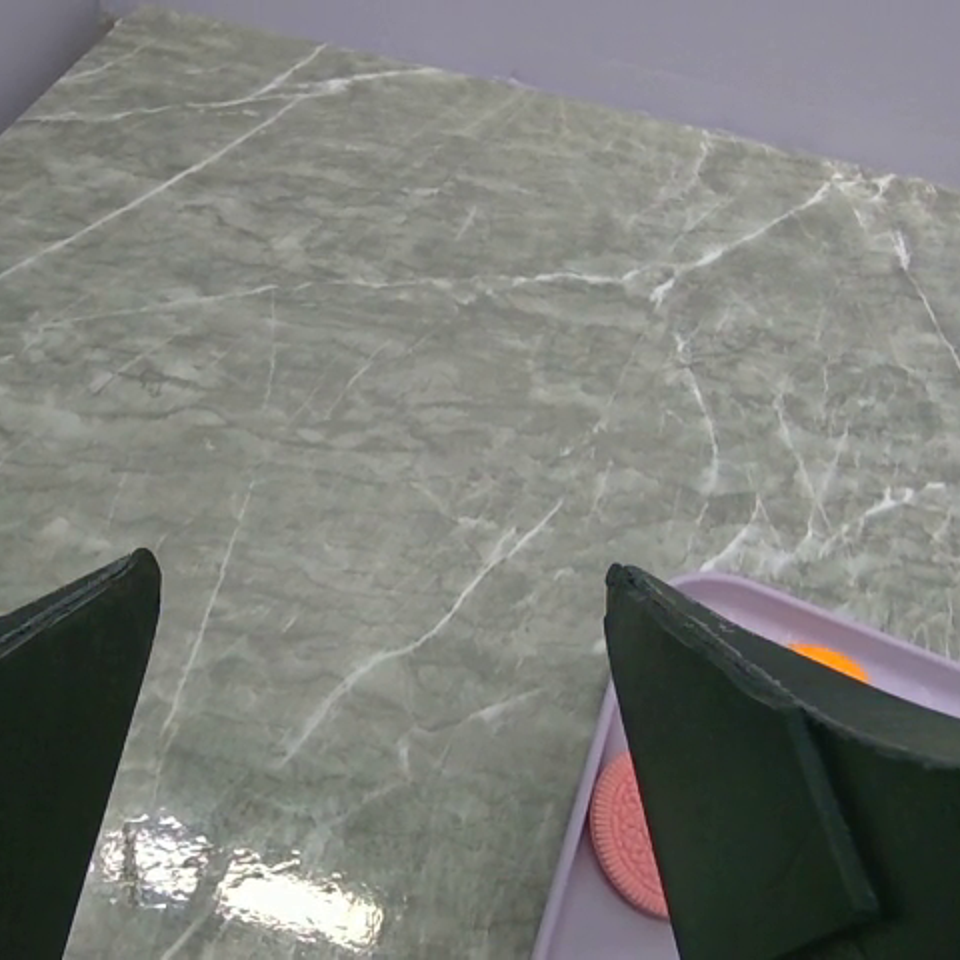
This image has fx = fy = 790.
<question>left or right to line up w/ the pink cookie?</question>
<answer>The pink cookie? right.</answer>
